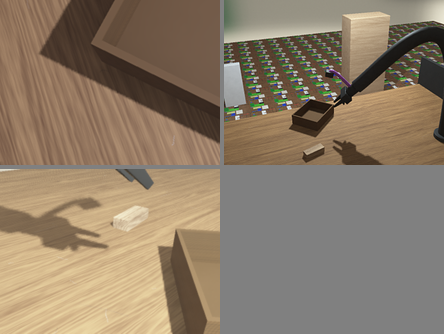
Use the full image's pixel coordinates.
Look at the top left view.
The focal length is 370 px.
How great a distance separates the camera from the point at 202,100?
211 millimetres

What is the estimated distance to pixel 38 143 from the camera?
10.24 inches

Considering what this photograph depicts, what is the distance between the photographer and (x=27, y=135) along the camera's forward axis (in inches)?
10.30

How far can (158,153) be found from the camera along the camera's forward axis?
0.821ft

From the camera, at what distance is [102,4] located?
0.887 ft

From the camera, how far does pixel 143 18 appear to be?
0.861 ft

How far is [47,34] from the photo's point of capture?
0.271 metres
